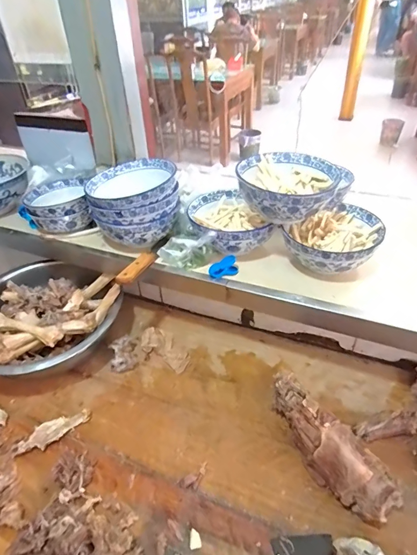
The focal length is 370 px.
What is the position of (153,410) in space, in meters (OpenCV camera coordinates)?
(-0.111, 0.270, 0.751)

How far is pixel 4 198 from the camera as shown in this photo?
922 millimetres

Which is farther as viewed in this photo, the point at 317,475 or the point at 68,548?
the point at 317,475

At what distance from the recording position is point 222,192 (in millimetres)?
856

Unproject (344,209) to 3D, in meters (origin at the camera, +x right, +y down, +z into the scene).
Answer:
(0.289, -0.144, 0.784)

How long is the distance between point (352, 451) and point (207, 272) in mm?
408

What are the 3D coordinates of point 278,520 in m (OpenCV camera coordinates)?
(0.111, 0.387, 0.587)

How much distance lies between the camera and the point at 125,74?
0.770 m

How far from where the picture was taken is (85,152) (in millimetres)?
924

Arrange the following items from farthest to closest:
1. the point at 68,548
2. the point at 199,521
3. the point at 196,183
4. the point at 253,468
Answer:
the point at 196,183 → the point at 253,468 → the point at 199,521 → the point at 68,548

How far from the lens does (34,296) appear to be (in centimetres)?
82.0

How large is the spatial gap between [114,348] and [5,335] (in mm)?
224

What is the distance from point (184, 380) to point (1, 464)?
0.366 metres

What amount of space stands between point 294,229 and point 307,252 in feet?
0.334

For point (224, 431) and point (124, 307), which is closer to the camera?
point (224, 431)

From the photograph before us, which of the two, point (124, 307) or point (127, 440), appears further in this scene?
point (124, 307)

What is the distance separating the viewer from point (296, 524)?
22.92 inches

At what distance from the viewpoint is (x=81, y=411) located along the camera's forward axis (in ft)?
2.427

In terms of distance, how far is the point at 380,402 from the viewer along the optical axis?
29.12 inches

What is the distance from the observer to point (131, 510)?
23.66 inches

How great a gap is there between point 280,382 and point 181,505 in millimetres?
262

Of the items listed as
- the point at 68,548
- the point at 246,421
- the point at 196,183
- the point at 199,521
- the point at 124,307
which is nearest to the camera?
the point at 68,548

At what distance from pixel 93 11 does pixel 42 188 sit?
1.349 feet
